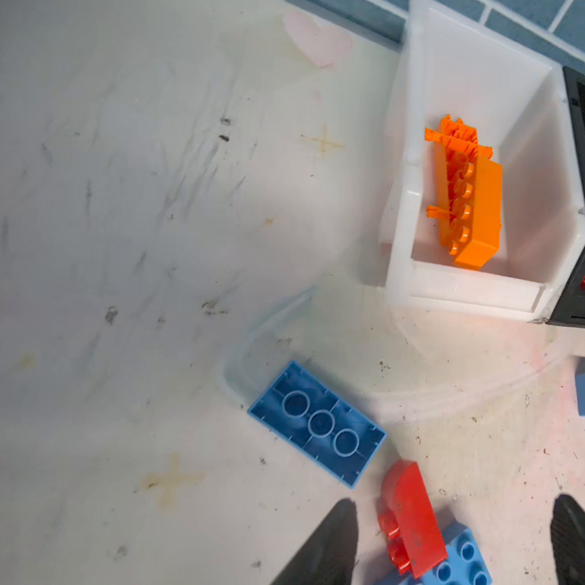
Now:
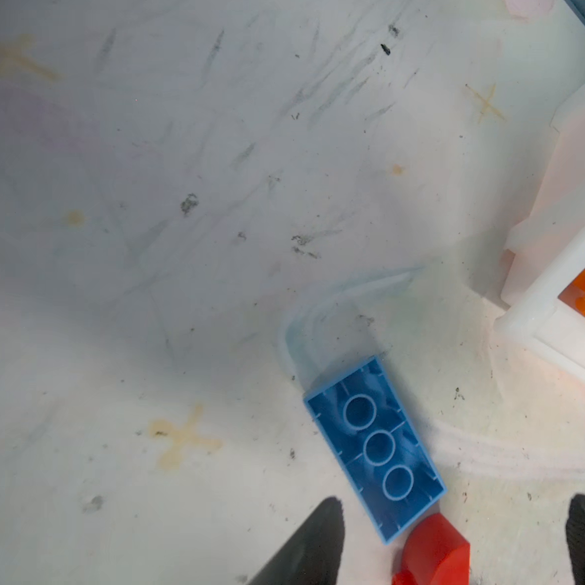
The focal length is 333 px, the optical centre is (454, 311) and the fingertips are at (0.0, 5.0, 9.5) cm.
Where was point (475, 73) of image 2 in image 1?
[305, 123]
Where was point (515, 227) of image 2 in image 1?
[380, 224]
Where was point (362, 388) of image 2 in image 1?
[293, 388]
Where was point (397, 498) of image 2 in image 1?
[350, 454]
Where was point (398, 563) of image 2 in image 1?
[381, 510]
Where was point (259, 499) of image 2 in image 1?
[248, 502]
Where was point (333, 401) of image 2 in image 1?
[276, 406]
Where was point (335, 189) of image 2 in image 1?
[223, 257]
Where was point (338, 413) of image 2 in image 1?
[281, 412]
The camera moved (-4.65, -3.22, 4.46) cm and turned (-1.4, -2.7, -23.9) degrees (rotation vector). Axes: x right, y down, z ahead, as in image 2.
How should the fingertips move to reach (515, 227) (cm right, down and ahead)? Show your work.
In image 1: (380, 224)
Lens distortion: small
With the camera's turn undone = (380, 224) rotated by (1.4, 2.7, 23.9) degrees = (438, 197)
Shift in x = 438 − 515 = -77 px
Pixels from centre = 438 − 454 = -16 px
Depth = (focal length × move right − pixels from centre × move ahead) ÷ shift = (333 × (-4.65) − (-16) × 4.46) ÷ (-77) = (-1548.45 − (-71.36)) ÷ (-77) = -1477.09 ÷ (-77) = 19.2 cm
Right of the camera ≈ 3.5 cm
Down from the camera ≈ -4.5 cm
From the fingertips = (right, down, depth) − fingertips = (3.5, -4.5, 19.2) − (0.0, 5.0, 9.5) = (3.5, -9.5, 9.7) cm
If I closed now, would that point be between the fingertips? no
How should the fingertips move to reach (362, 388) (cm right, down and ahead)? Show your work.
In image 1: (293, 388)
Lens distortion: small
With the camera's turn undone = (293, 388) rotated by (1.4, 2.7, 23.9) degrees = (297, 311)
Shift in y = 311 − 388 = -77 px
Pixels from centre = 311 − 311 = 0 px
Depth = (focal length × move down − pixels from centre × move ahead) ÷ shift = (333 × (-3.22) − 0 × 4.46) ÷ (-77) = (-1072.26 − 0) ÷ (-77) = -1072.26 ÷ (-77) = 13.9 cm
Right of the camera ≈ -3.8 cm
Down from the camera ≈ 3.0 cm
From the fingertips = (right, down, depth) − fingertips = (-3.8, 3.0, 13.9) − (0.0, 5.0, 9.5) = (-3.8, -2.0, 4.4) cm
If I closed now, would that point be between the fingertips? no
